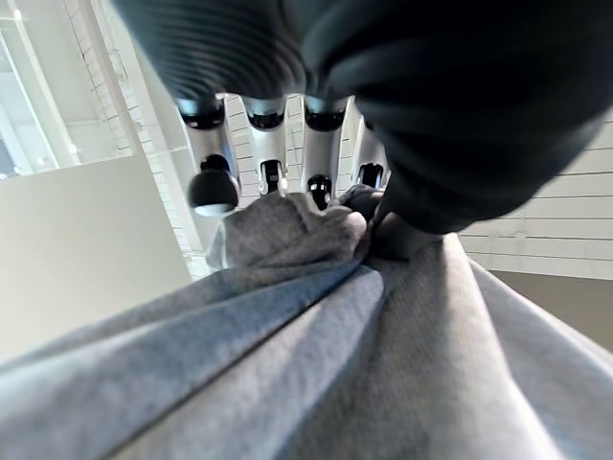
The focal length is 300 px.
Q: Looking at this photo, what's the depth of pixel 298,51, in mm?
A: around 66 mm
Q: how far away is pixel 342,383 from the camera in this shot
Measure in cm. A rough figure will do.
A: around 6 cm
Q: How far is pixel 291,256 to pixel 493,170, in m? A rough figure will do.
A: around 0.05 m
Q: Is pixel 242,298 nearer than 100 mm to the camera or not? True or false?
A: true
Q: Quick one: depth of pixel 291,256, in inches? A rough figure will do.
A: around 3 in
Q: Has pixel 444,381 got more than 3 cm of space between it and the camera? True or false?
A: true
